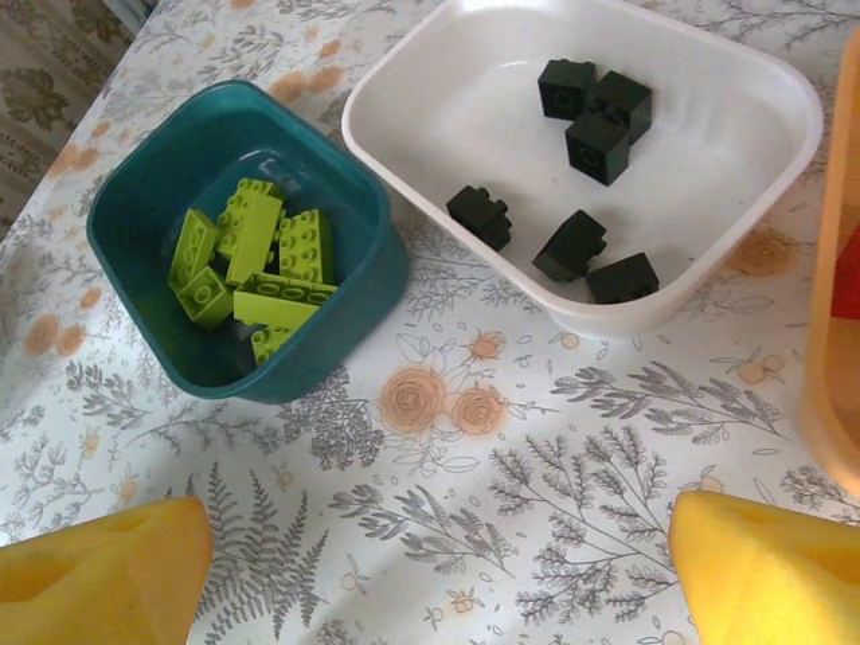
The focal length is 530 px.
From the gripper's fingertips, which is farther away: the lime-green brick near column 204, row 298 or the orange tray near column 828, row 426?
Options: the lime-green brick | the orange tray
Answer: the lime-green brick
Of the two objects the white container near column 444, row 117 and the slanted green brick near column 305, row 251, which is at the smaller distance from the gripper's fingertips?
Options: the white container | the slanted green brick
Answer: the slanted green brick
